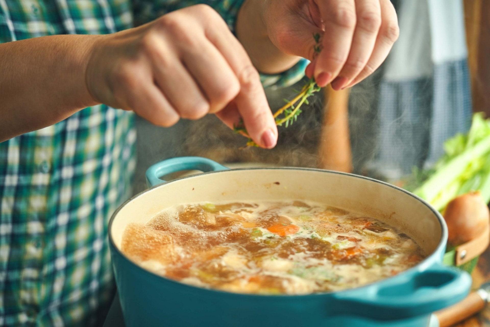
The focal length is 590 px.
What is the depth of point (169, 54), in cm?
46.1
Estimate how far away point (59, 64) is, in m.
0.531
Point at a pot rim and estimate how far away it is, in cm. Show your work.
Location: (215, 291)
Edges: (110, 238), (446, 238)
Apparent size = 446 − 110 = 336 px
Actual size ≈ 26.0 cm
Distance = focal length × actual size / apparent size = 590 × 26.0 / 336 = 45.7 cm
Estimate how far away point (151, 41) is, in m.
0.458
